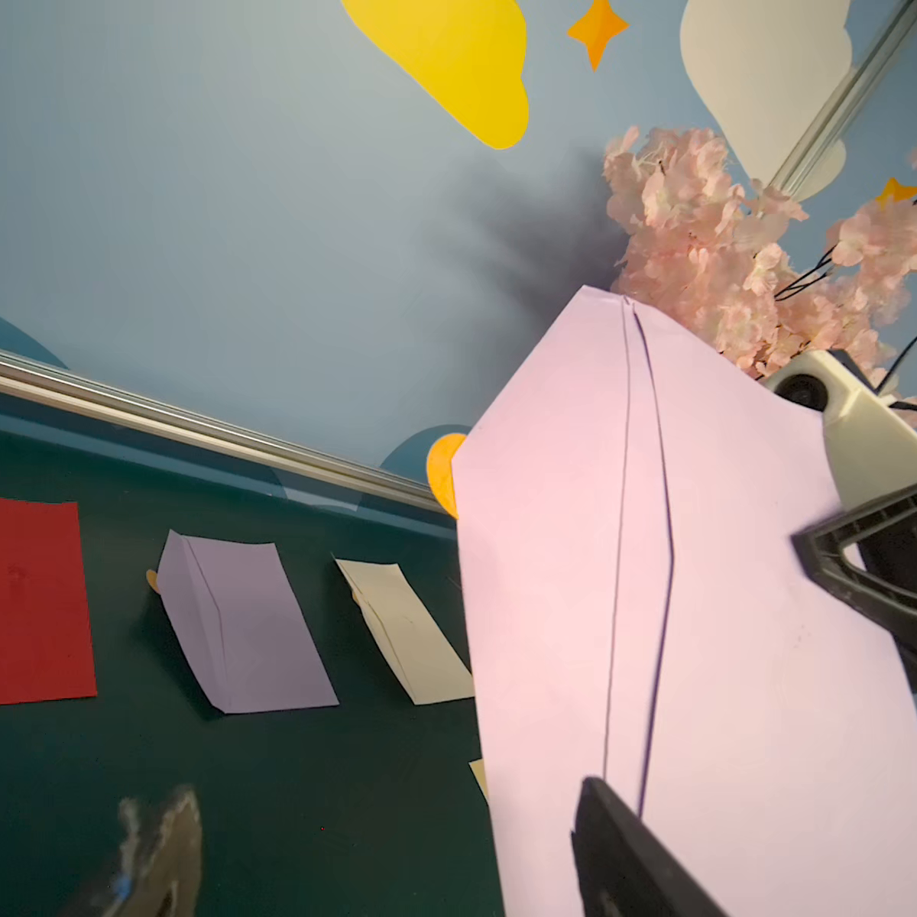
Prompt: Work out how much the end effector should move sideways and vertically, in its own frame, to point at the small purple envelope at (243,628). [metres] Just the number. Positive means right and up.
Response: -0.132, -0.222

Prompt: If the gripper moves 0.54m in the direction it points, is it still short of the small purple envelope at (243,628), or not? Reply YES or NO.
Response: NO

